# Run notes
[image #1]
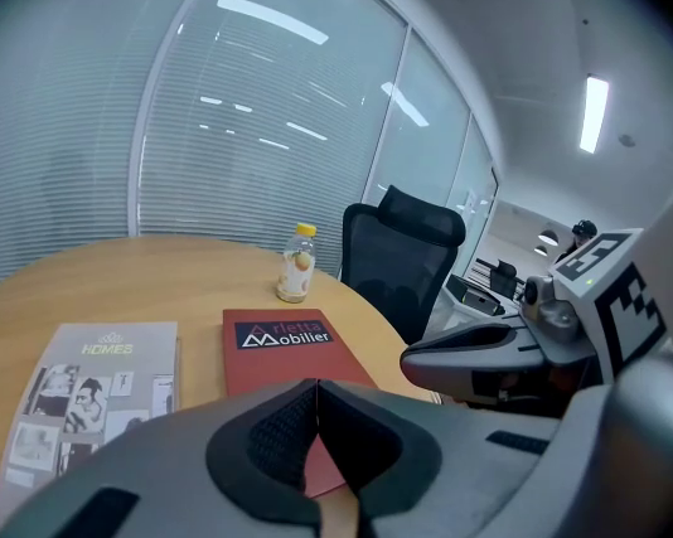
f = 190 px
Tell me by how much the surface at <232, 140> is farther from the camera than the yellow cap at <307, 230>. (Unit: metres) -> 0.240 meters
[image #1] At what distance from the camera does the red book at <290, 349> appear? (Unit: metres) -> 0.222 meters
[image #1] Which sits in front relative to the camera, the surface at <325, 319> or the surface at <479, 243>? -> the surface at <325, 319>
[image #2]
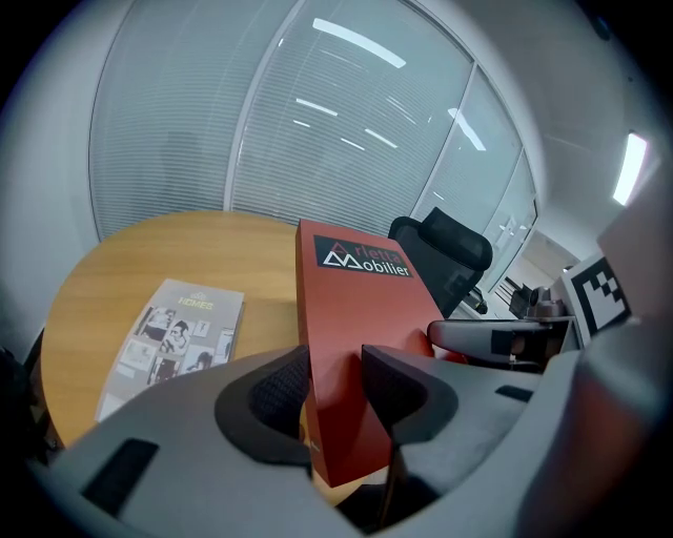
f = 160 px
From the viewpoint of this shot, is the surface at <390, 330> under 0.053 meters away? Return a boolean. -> false
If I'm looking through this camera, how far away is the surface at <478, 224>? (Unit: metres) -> 1.222 meters
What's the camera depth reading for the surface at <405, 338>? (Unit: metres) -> 0.127 meters
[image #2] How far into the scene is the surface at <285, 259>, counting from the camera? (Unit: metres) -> 0.507 meters
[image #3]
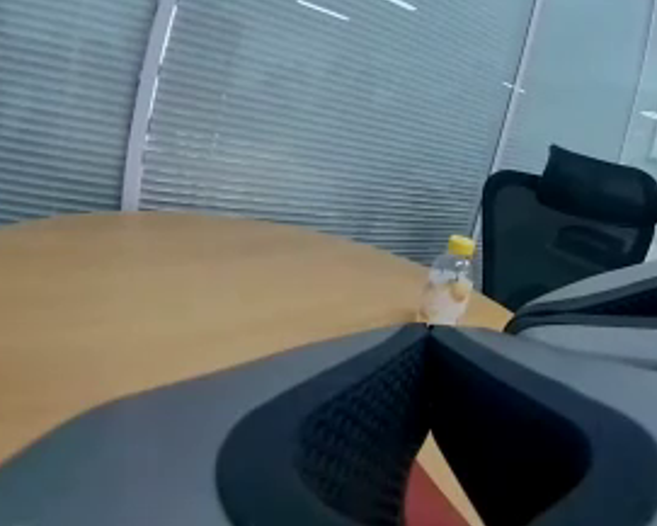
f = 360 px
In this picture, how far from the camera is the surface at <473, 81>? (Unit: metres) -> 0.987 meters
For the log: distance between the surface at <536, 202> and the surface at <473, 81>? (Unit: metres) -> 0.485 meters
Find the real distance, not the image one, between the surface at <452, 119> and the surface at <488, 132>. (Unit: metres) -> 0.181 meters
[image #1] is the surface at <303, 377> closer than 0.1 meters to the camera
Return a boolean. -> false
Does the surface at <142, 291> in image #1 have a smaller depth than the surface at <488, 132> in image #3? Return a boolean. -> true
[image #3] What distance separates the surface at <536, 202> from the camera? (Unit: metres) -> 0.780 meters
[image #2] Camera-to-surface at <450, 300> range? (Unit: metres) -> 0.652 meters
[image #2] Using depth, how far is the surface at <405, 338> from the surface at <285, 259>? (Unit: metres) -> 0.449 meters
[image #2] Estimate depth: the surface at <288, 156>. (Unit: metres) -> 0.649 meters
